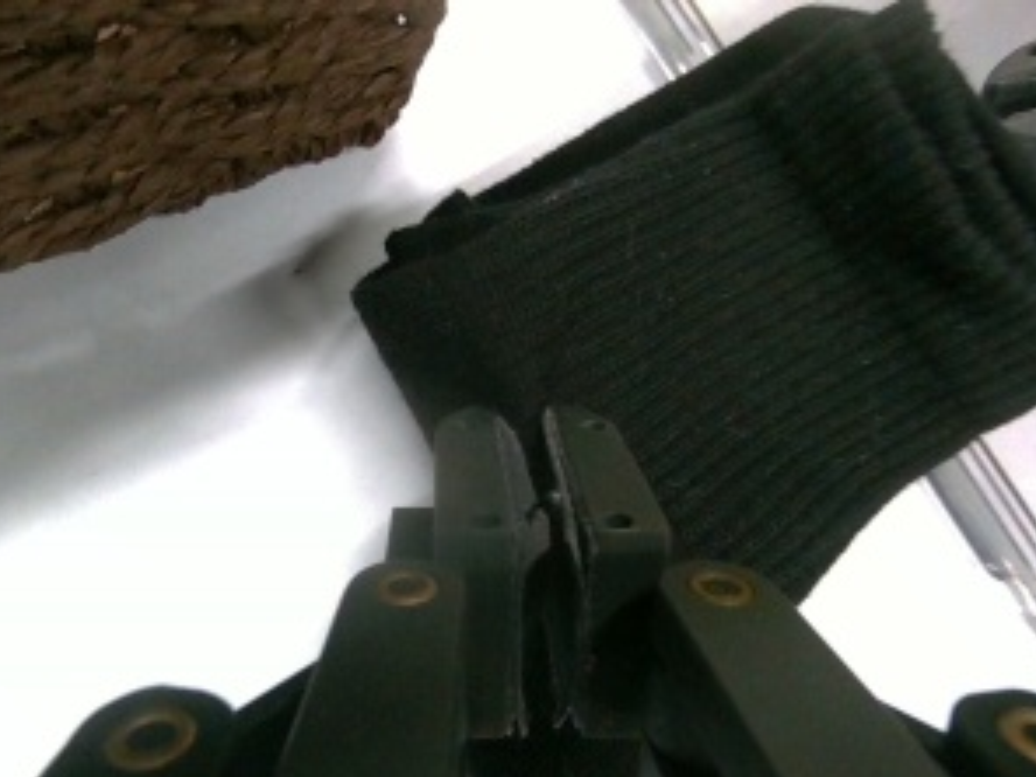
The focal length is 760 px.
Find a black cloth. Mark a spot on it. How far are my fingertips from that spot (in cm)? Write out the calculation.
Where the fingertips would meet: at (518, 463), depth ≈ 11.2 cm
Black cloth: at (764, 274), depth ≈ 12.0 cm
Ahead = object depth - fingertip depth = 12.0 - 11.2 = 0.8 cm
Right of the fingertips ≈ 4.0 cm
Down from the fingertips ≈ -2.9 cm
Distance = √(ahead² + right² + down²) = √(0.8² + 4.0² + (-2.9)²) = 5.0 cm
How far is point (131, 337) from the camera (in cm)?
11.4
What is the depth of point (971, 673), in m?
0.146
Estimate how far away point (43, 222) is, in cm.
9.9
